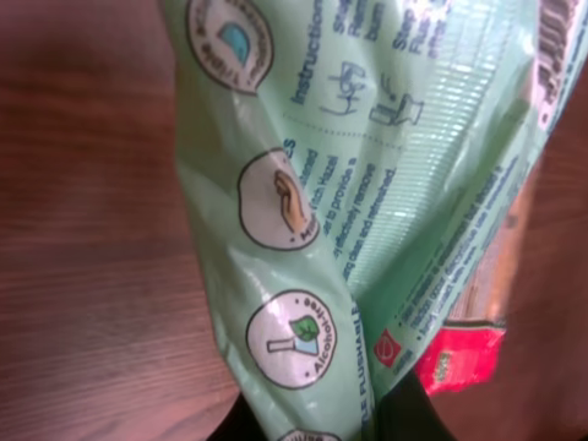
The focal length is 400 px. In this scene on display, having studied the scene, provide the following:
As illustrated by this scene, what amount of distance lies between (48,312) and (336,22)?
0.19 meters

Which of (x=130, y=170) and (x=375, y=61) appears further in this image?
(x=130, y=170)

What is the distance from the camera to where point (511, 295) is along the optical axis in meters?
0.35

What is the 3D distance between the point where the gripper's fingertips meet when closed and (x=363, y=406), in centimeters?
3.3

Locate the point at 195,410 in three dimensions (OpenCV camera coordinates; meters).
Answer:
(-0.055, 0.106, 0.225)

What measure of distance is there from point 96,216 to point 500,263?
25.6 centimetres

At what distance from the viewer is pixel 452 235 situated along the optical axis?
67 mm

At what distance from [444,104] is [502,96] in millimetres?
11

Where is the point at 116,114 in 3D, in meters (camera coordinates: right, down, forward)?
(-0.079, -0.048, 0.185)

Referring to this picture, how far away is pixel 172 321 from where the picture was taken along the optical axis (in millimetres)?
211

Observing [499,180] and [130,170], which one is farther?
[130,170]

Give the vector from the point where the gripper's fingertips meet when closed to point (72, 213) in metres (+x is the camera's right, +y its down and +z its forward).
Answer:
(-0.104, -0.037, 0.089)

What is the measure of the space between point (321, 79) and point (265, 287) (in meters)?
0.03

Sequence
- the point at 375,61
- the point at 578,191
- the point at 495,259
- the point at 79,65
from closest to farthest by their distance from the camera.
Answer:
the point at 375,61 < the point at 79,65 < the point at 495,259 < the point at 578,191

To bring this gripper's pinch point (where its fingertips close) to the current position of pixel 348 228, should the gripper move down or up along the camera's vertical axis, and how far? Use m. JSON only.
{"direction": "up", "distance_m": 0.033}

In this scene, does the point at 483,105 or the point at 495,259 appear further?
the point at 495,259

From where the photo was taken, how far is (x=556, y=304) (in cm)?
38.7

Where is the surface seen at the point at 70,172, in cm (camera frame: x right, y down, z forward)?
(-9.7, -2.1, 18.0)

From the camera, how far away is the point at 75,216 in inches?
7.25

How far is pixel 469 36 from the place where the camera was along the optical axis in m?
0.06

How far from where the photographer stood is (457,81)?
6.3cm

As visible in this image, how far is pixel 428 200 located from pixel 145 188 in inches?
6.25

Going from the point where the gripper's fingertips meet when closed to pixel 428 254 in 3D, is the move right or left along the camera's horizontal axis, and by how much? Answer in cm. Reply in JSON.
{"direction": "right", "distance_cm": 1.7}

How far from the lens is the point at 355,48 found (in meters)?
0.06

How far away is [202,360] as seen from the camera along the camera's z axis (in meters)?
0.22

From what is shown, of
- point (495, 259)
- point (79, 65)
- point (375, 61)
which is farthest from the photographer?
point (495, 259)

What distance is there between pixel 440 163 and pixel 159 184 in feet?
0.52
